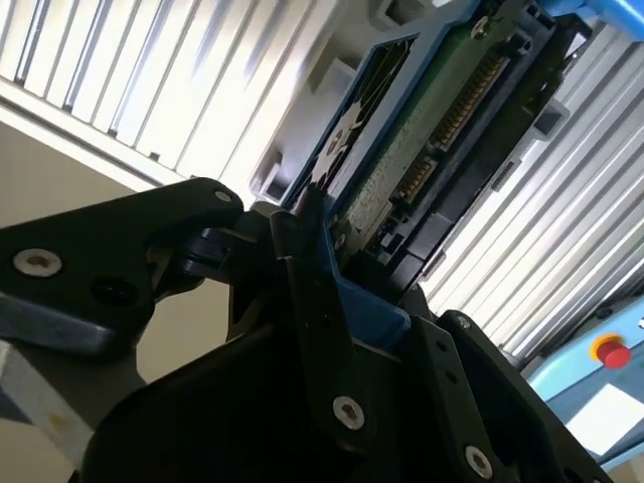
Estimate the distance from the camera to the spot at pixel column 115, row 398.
61 millimetres
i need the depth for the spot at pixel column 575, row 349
421 millimetres
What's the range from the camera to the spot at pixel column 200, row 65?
337 millimetres
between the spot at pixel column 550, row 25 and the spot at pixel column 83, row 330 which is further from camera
The spot at pixel column 550, row 25
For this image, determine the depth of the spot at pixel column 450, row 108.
107 millimetres
